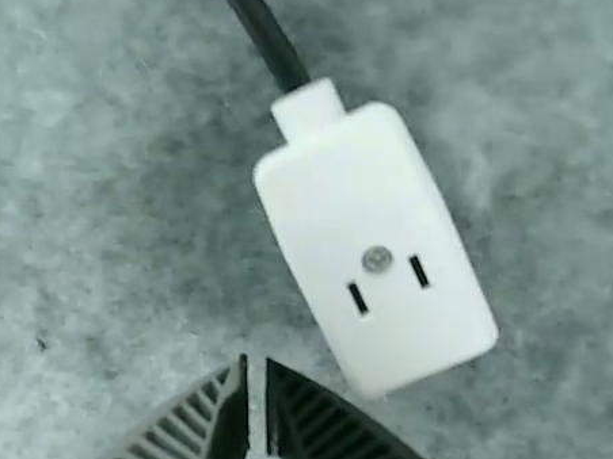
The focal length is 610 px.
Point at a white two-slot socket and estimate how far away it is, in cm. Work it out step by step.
Position in the image: (368, 240)
Opposite edges: (300, 90), (431, 373)
Span in the image = sqrt((431 - 300)**2 + (373 - 90)**2) = 312 px
Physical span ~ 5.6 cm
Distance from the camera = focal length * physical span / span in the image = 610 * 5.6 / 312 = 10.9 cm
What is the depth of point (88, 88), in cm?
12.6
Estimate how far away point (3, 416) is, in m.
0.15
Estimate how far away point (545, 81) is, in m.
0.12
